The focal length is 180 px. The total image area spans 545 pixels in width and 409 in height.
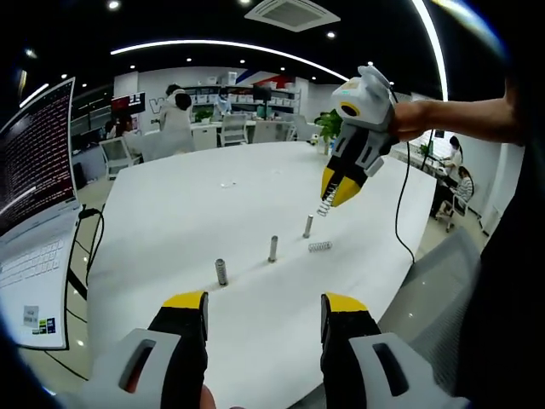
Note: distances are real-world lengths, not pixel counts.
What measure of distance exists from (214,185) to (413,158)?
11.286 ft

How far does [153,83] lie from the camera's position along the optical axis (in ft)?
12.030

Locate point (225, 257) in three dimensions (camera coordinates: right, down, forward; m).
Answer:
(-0.085, 0.088, 0.338)

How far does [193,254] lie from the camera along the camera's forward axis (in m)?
0.336

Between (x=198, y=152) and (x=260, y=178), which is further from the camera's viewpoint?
(x=198, y=152)

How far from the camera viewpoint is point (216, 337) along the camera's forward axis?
0.662 feet

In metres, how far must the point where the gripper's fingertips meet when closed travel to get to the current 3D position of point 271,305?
0.167

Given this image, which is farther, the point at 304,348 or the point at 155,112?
the point at 155,112

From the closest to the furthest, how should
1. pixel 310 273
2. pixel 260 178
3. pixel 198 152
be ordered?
pixel 310 273 < pixel 260 178 < pixel 198 152

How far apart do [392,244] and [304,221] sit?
0.254 meters

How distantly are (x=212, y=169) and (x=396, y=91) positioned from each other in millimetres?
6314

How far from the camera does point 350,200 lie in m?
0.580

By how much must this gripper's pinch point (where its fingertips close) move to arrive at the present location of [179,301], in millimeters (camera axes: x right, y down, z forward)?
(-52, -11, -35)

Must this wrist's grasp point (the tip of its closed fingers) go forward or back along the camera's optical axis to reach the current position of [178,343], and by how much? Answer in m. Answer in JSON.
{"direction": "back", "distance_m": 0.067}

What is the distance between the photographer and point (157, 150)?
1.029 m

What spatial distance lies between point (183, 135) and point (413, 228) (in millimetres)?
1509

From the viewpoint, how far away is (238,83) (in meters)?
4.881

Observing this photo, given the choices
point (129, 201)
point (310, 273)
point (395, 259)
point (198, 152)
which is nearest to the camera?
point (310, 273)

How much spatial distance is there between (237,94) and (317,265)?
599.5cm

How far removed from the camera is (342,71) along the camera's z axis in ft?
13.869

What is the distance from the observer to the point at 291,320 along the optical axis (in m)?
0.235

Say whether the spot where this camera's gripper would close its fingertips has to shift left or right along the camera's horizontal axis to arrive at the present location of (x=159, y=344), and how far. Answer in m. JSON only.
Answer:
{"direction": "left", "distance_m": 0.044}

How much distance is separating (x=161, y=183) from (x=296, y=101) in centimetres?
691.9

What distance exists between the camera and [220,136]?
284.8 centimetres

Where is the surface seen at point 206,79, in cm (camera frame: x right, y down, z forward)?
(-199.0, -426.1, 437.5)

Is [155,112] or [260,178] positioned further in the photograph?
[155,112]

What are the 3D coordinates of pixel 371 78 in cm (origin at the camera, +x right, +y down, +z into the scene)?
(12.2, -15.8, 14.2)
